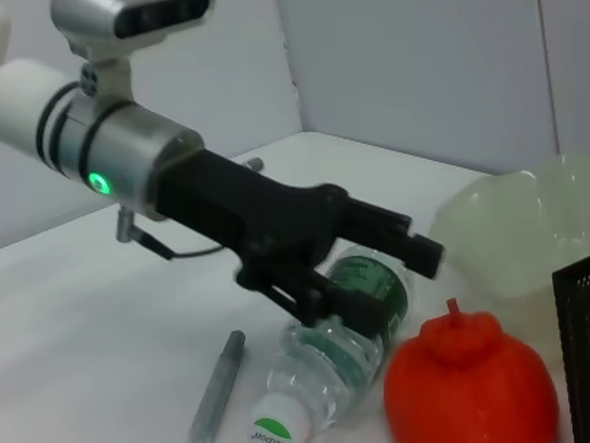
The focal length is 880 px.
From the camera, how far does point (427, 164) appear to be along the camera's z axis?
0.882 m

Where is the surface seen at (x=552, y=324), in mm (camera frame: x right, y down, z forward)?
(153, 61, 539)

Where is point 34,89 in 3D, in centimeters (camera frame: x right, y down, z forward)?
(-15.2, -7.7, 50.5)

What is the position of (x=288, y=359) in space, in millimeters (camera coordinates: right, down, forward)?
(-4, 79, 506)

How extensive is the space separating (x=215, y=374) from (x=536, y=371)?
20.8 cm

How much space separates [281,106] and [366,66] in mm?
168

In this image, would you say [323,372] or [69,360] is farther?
[69,360]

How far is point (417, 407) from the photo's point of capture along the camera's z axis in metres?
0.455

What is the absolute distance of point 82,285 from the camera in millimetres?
784

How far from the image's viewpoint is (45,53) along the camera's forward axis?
91.2cm

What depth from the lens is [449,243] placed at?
0.603 metres

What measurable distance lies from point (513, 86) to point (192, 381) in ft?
1.234

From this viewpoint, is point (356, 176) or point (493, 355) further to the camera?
point (356, 176)

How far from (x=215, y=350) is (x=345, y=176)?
32.6 centimetres

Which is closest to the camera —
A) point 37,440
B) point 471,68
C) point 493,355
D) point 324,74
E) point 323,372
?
point 493,355

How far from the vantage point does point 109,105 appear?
0.486 meters

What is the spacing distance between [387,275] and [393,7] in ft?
1.239

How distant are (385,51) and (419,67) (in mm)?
51

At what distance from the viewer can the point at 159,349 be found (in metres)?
0.645

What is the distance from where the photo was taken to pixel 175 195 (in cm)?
47.0

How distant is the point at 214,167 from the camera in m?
0.473

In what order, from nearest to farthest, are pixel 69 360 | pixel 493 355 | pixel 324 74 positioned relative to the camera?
pixel 493 355
pixel 69 360
pixel 324 74

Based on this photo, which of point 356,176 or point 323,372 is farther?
point 356,176
